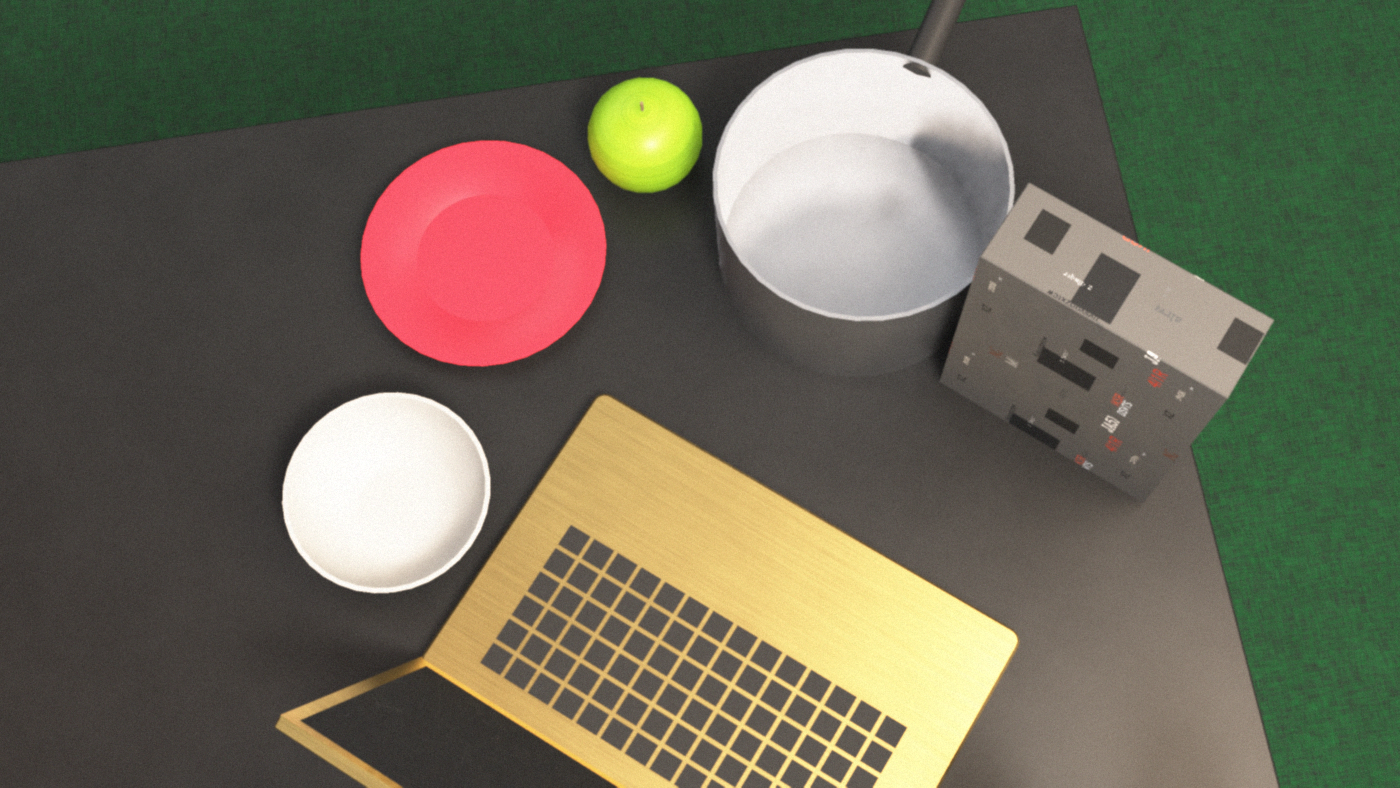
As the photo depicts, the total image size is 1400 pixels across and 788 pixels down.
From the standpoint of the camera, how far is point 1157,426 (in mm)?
1091

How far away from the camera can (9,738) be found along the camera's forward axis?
46.17 inches

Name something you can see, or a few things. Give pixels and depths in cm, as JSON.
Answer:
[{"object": "box", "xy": [1097, 343], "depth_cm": 104.1}, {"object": "bowl", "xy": [386, 492], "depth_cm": 122.0}]

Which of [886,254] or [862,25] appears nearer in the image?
[886,254]

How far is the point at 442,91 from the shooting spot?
221.4cm

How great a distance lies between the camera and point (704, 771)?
3.755ft

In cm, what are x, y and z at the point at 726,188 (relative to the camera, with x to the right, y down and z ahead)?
(1.9, -14.5, 124.1)

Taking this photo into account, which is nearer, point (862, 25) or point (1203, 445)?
point (1203, 445)

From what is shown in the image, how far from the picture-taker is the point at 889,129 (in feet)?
4.23

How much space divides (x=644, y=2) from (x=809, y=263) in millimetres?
1072

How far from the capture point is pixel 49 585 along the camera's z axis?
47.51 inches

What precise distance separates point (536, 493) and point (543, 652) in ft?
0.36

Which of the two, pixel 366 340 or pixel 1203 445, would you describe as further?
pixel 1203 445

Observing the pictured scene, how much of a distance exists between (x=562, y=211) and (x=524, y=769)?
41.5cm

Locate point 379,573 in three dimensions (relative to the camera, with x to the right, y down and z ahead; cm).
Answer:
(-21.6, 12.1, 118.9)

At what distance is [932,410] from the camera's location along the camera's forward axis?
123.6 centimetres

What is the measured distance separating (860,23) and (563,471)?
1185mm

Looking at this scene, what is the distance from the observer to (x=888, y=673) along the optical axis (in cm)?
116.3
